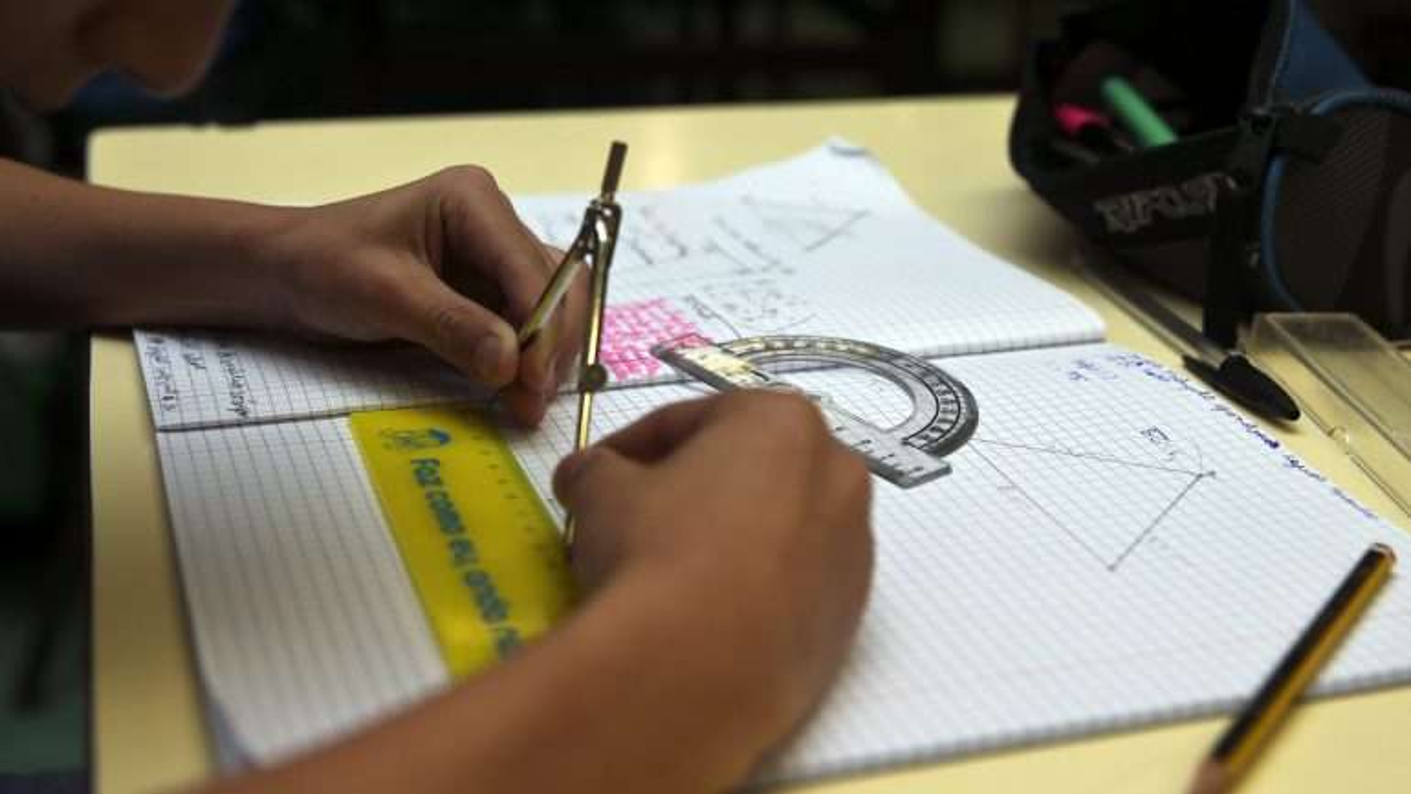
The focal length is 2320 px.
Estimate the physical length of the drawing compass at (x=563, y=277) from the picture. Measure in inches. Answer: 5 inches
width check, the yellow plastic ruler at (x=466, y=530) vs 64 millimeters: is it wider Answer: nope
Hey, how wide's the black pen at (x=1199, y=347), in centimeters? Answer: 1 centimeter
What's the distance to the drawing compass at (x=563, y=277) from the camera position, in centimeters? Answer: 69 centimeters
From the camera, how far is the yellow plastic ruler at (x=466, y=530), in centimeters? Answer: 64 centimeters
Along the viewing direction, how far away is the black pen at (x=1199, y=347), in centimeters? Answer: 79 centimeters
